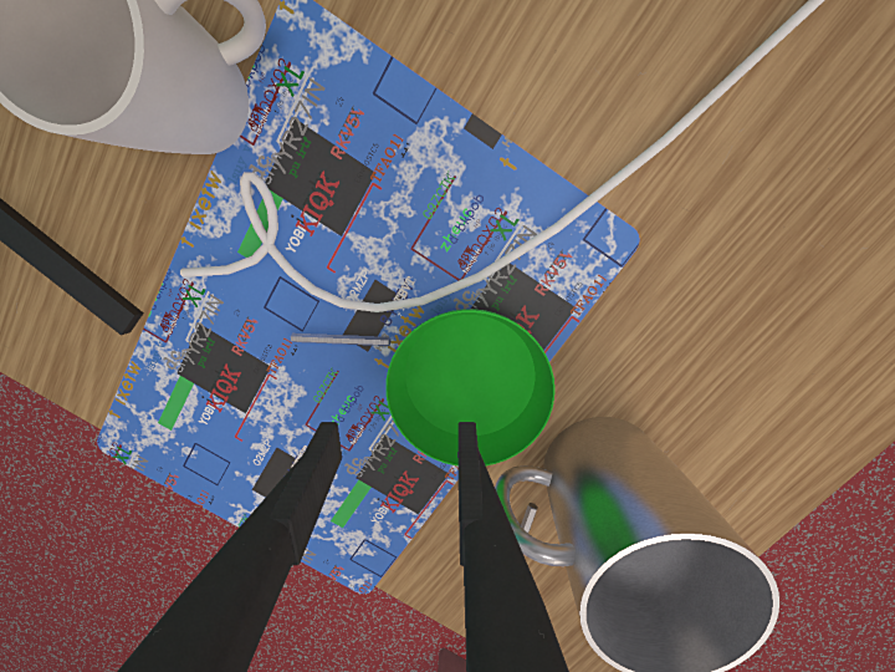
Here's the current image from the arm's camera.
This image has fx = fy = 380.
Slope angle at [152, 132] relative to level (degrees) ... 88
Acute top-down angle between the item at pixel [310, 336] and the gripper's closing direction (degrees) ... 2
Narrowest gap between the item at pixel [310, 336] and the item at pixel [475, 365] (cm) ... 1.4
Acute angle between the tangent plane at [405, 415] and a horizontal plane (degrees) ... 74
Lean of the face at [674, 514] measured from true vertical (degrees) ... 0
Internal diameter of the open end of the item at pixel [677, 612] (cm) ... 8.2
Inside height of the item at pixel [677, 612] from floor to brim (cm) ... 10.9
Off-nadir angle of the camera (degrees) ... 16
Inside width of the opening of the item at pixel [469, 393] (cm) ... 10.3
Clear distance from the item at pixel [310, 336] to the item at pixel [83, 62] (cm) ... 12.0
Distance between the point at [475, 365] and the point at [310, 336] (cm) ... 11.6
